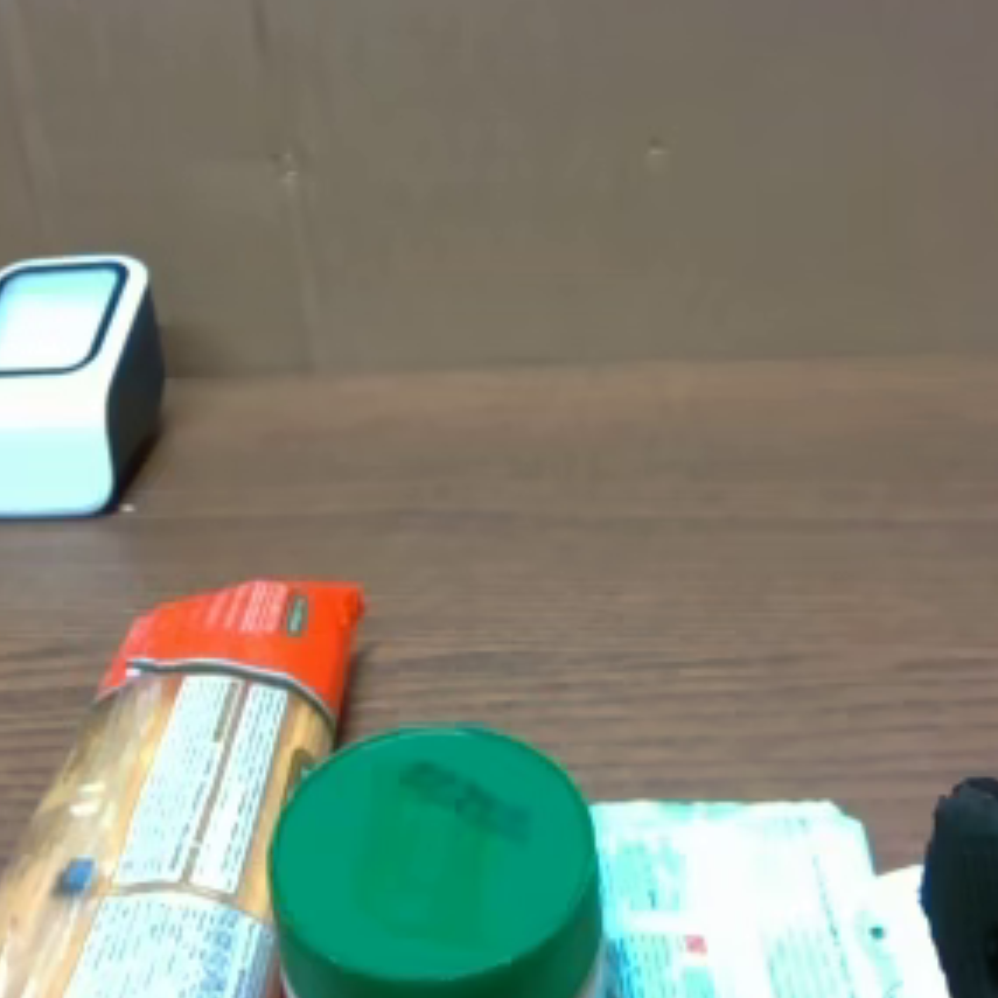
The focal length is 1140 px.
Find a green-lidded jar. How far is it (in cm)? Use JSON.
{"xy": [435, 877], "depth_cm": 21.4}
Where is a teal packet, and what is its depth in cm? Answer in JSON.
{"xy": [751, 912], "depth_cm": 26.4}
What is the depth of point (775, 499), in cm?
47.8
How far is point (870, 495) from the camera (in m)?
0.473
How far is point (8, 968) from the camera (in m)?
0.262
